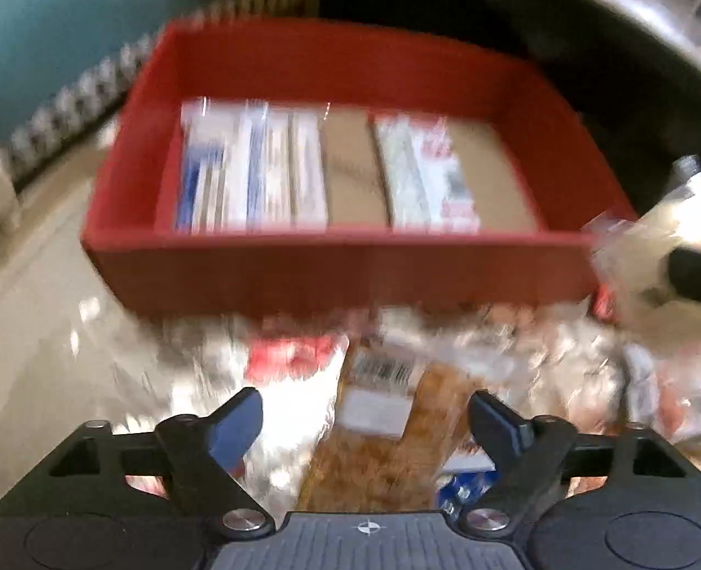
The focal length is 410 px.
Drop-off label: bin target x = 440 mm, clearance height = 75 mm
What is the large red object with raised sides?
It is an open red box or tray.
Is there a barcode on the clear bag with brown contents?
Yes, there is.
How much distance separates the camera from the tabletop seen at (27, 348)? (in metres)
Approximately 0.18 meters.
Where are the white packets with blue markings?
They are inside the red box.
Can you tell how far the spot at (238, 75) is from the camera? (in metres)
Its depth is about 0.26 meters.
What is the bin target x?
The bin target x is 440 mm.
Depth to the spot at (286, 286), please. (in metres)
Its depth is about 0.18 meters.
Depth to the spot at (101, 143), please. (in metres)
That's 0.23 meters.
